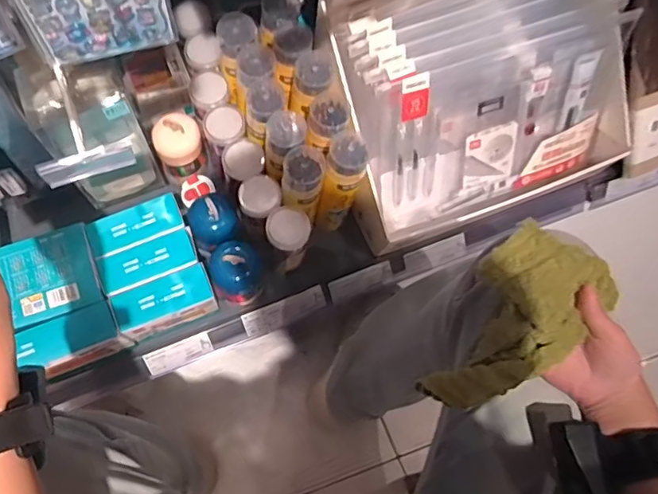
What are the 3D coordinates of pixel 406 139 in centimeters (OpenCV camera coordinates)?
(9.1, -13.5, 70.5)

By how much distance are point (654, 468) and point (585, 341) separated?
4.14 inches

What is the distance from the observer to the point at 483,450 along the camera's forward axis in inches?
20.70

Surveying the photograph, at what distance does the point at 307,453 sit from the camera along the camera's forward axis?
872 mm

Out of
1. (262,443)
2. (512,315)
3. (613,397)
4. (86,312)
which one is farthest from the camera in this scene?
(262,443)

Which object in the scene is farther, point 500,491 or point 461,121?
point 461,121

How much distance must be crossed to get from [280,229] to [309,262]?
12.9cm

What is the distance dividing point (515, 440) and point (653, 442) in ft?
0.340

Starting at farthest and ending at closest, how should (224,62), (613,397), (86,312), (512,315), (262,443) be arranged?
1. (262,443)
2. (224,62)
3. (86,312)
4. (613,397)
5. (512,315)

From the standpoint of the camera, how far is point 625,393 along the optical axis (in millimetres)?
489

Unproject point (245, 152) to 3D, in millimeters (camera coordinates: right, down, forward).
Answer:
(-109, -118, 663)

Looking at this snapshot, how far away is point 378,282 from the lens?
31.13 inches

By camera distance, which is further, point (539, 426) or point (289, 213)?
point (289, 213)

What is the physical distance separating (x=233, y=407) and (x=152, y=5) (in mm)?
636

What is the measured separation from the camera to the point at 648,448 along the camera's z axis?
0.461 m

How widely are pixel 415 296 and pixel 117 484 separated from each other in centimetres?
45.0

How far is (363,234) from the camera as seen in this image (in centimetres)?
78.1

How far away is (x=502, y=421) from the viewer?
0.529m

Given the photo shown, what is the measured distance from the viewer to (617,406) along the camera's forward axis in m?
0.492

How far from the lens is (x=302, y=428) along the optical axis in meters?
0.880

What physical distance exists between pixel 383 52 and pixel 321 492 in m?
0.657

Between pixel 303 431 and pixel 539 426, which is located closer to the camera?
pixel 539 426

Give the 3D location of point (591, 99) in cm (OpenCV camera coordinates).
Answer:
(33.4, -19.2, 77.7)
